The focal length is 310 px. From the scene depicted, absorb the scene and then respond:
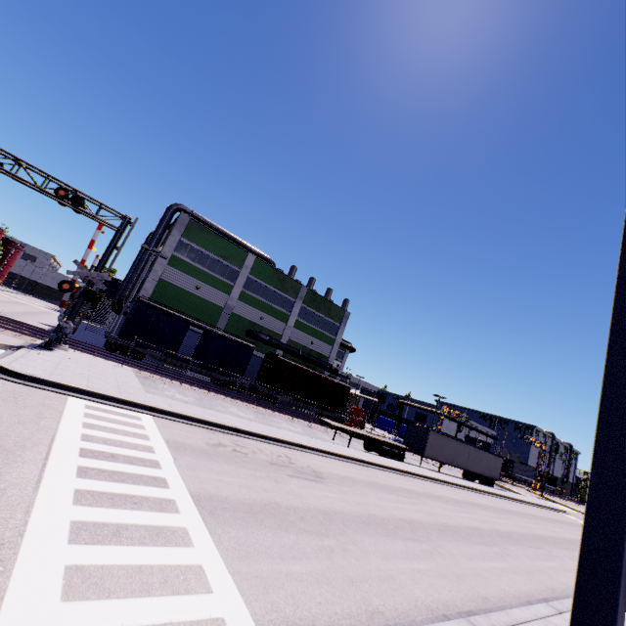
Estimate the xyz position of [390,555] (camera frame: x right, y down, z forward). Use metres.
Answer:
(1.98, 6.16, 7.97)

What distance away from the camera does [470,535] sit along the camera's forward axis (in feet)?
41.5

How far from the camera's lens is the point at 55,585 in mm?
3680

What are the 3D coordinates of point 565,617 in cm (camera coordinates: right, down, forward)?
(603, 727, 746)

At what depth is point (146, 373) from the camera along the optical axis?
73.8 ft

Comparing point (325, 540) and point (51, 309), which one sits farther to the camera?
point (51, 309)

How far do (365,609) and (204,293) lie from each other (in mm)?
31444

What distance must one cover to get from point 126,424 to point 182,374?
20220 mm

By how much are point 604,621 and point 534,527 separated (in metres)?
25.8

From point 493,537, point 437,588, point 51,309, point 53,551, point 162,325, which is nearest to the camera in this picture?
point 53,551

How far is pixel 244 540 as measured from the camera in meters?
6.12

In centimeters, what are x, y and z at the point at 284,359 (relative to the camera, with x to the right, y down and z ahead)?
(-304, 489, 3297)

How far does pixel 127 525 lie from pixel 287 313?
3403cm

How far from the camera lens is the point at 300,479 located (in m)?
11.5

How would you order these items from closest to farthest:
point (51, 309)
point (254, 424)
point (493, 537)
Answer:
point (493, 537) < point (254, 424) < point (51, 309)

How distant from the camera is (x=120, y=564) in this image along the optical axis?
14.3 feet

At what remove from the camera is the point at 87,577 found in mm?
3951

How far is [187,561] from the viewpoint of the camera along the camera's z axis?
4.92 metres

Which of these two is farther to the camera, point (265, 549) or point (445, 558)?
point (445, 558)

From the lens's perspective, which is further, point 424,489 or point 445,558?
point 424,489

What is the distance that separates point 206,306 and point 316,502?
27.2 meters

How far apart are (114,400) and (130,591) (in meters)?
9.89

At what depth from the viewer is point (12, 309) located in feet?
114
